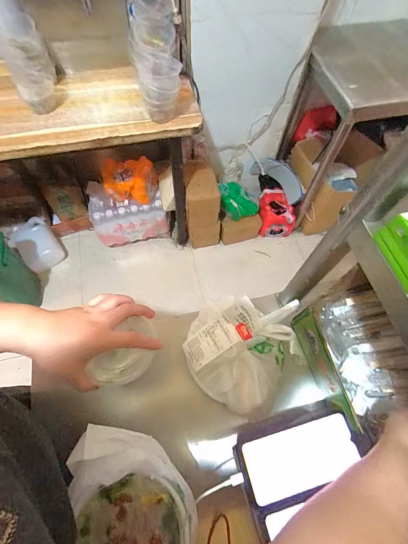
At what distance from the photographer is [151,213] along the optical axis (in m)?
1.26

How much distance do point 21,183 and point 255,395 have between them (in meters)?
1.47

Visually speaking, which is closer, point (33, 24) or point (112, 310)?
point (112, 310)

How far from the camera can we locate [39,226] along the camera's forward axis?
134.4 centimetres

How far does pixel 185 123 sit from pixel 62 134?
1.176 feet

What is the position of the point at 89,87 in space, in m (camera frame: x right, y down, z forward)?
(-0.365, -0.586, 0.869)

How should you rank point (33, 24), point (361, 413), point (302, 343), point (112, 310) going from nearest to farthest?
point (112, 310)
point (361, 413)
point (302, 343)
point (33, 24)

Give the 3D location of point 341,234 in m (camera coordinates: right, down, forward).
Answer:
(0.165, -0.044, 0.327)

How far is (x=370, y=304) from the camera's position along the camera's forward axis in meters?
0.45

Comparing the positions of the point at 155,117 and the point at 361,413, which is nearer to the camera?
the point at 361,413

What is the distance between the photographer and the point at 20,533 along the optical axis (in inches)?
8.53

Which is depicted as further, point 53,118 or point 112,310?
point 53,118

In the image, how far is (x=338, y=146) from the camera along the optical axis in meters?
1.15

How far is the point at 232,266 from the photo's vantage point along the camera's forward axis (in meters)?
1.51

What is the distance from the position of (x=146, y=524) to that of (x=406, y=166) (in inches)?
19.82

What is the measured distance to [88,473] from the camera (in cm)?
34.5

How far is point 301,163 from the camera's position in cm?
143.0

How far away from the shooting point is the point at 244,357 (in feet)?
1.44

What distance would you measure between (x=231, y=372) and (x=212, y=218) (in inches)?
34.56

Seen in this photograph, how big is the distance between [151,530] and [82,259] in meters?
1.26

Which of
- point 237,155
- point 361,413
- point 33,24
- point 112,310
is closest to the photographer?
point 112,310

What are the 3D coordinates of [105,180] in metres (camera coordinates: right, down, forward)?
(-0.409, -0.382, 1.141)

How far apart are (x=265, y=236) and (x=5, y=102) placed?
116.1 cm
